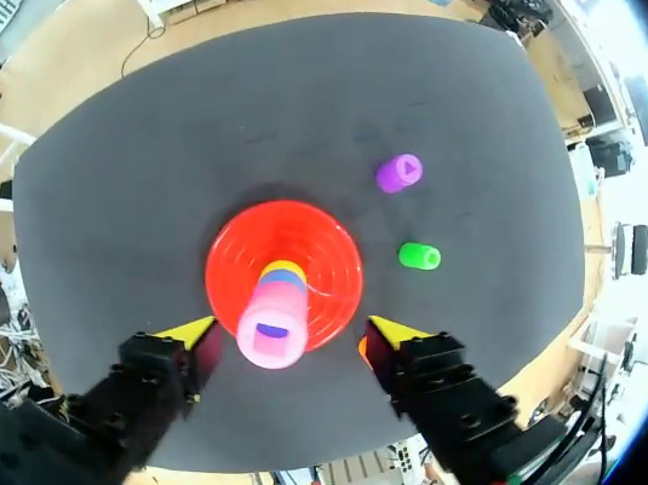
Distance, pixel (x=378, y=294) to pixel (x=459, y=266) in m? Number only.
0.122

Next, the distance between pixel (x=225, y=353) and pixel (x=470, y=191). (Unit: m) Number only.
0.382

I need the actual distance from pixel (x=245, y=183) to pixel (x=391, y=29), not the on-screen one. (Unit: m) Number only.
0.328

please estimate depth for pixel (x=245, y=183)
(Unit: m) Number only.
0.271

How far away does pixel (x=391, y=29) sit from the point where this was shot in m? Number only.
0.282

